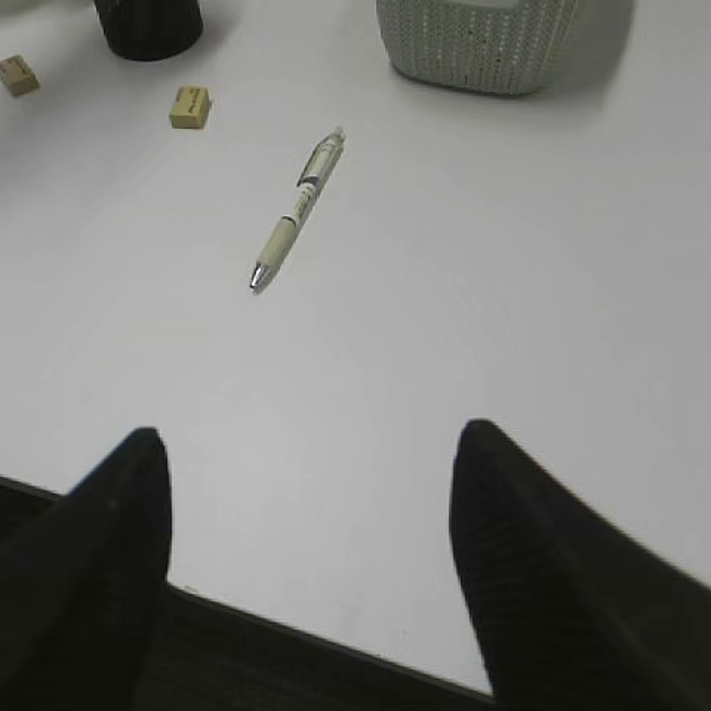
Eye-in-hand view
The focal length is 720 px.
Prompt: Leave the rightmost of the two items and take the other. Which one gets taken, the white pen at (319, 169) or the eraser at (193, 102)?
Options: the white pen | the eraser
Response: the eraser

Prompt: Quick one: tapping the white pen at (319, 169) to move it farther from the eraser at (193, 102). right or left side, as seen in the image?
Options: left | right
Response: left

